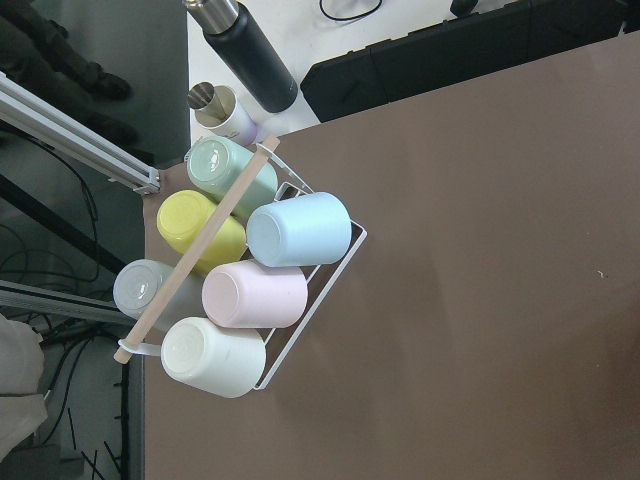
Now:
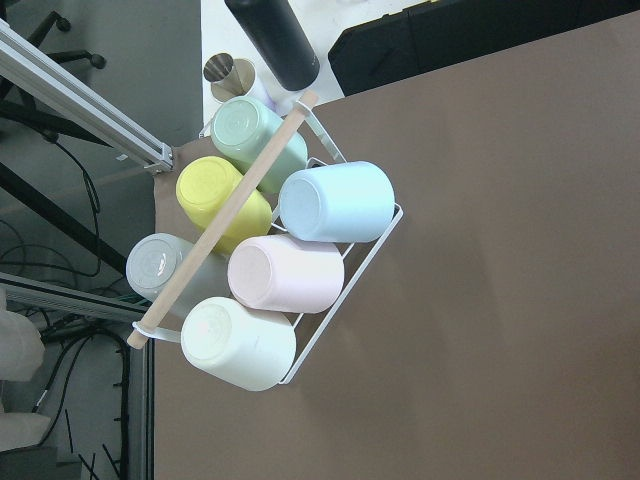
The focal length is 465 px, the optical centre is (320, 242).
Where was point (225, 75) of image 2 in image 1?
[208, 102]
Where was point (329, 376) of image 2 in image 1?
[300, 382]
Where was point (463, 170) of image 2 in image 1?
[420, 194]
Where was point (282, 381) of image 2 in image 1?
[257, 387]
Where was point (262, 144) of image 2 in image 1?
[232, 179]
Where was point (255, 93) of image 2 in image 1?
[237, 118]
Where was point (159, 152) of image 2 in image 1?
[146, 176]
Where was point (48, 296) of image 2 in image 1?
[49, 302]
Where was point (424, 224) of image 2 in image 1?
[385, 244]
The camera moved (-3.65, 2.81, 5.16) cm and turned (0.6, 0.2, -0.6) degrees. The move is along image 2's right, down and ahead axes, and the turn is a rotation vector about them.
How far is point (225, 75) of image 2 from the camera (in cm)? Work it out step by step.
In image 1: (208, 102)
Lens distortion: small
Without the rotation = (208, 102) rotated by (-0.6, -0.2, 0.6) degrees = (208, 106)
Disparity in y = 106 - 75 = 31 px
Pixels from centre = 106 - 242 = -136 px
Depth = (focal length * move down - pixels from centre * move ahead) / disparity = (465 * 2.81 - (-136) * 5.16) / 31 = (1306.65 - (-701.76)) / 31 = 2008.41 / 31 = 64.8 cm
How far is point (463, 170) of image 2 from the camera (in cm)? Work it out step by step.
In image 1: (420, 194)
Lens distortion: small
Without the rotation = (420, 194) rotated by (-0.6, -0.2, 0.6) degrees = (419, 200)
Disparity in x = 419 - 463 = -44 px
Pixels from centre = 419 - 320 = 99 px
Depth = (focal length * move right - pixels from centre * move ahead) / disparity = (465 * (-3.65) - 99 * 5.16) / (-44) = (-1697.25 - 510.84) / (-44) = -2208.09 / (-44) = 50.2 cm
